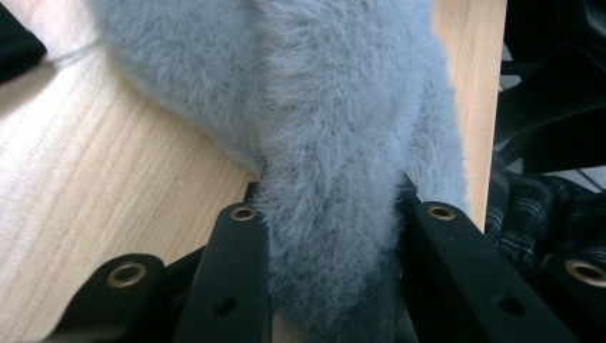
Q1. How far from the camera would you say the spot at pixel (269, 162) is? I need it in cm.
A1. Depth: 8.4 cm.

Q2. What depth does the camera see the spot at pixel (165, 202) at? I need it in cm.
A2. I'd estimate 10.8 cm.

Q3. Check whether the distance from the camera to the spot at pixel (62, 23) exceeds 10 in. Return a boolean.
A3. False

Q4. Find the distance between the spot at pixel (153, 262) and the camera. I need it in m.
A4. I'd estimate 0.062 m.

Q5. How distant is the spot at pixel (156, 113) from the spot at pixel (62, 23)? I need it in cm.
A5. It's about 4.5 cm.

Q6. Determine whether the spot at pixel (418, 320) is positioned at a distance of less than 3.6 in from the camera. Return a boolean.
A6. True

